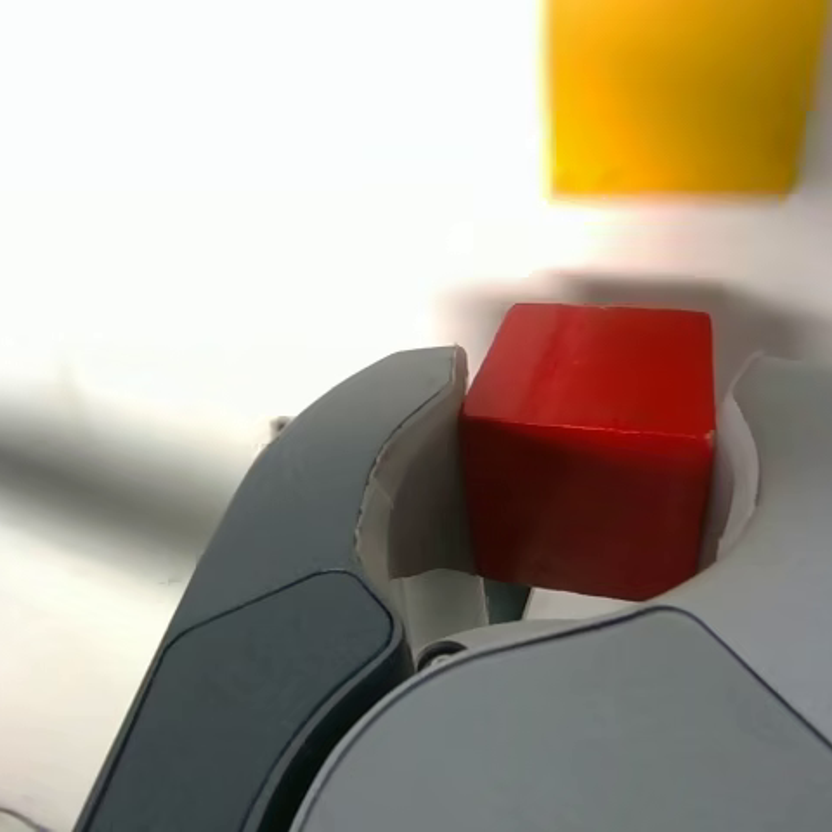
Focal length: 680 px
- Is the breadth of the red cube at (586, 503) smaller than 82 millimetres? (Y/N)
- Y
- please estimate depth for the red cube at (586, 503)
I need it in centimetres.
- 10.9 centimetres
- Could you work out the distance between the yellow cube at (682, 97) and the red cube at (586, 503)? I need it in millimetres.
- 64 millimetres
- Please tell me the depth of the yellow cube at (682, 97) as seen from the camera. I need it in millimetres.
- 102 millimetres
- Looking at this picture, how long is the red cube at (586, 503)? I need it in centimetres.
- 5.4 centimetres
